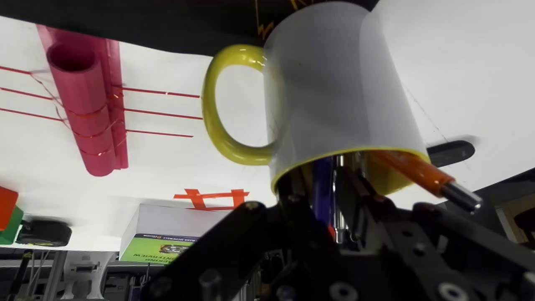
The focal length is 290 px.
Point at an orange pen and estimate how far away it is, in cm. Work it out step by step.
Pixel: (417, 171)
Edge pixels: (420, 186), (433, 165)
Size in the image = sqrt((433 - 420)^2 + (186 - 165)^2) = 25 px
Real size ≈ 1.0 cm
Depth = focal length * real size / size in the image = 290 * 1.0 / 25 = 11.6 cm
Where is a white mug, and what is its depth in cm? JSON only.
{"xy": [325, 83], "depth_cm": 13.9}
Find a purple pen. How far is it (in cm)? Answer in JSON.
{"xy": [322, 183], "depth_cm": 15.4}
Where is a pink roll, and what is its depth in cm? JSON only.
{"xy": [86, 105], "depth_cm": 19.5}
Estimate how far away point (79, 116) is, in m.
0.203
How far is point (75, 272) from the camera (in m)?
1.703
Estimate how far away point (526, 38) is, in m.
0.198
